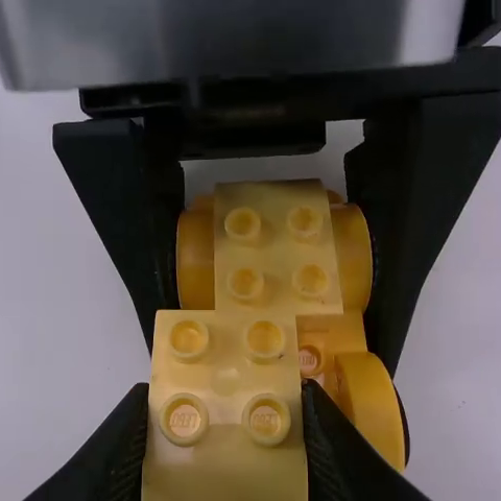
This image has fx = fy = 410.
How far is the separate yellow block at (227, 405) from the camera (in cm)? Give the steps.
Real span ≈ 3.1 cm
Edges: (149, 405), (300, 405)
Span in the image = 300 - 149 = 151 px
Distance = focal length · real span / span in the image = 410 · 3.1 / 151 = 8.4 cm
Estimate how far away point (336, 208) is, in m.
0.117
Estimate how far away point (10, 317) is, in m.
0.146
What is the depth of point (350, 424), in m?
0.071
